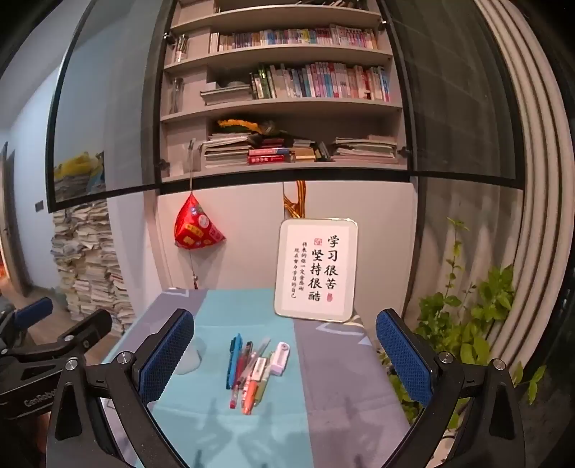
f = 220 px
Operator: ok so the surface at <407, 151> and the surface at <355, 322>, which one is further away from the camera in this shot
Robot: The surface at <407, 151>
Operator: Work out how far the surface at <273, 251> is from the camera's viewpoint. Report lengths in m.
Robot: Approximately 0.840 m
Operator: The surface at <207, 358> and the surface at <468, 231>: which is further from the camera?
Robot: The surface at <468, 231>
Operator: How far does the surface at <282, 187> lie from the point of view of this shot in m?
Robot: Approximately 0.770 m
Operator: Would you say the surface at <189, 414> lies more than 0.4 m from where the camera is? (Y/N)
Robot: N
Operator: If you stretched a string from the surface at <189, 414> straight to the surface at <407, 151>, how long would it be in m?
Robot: Approximately 1.014 m
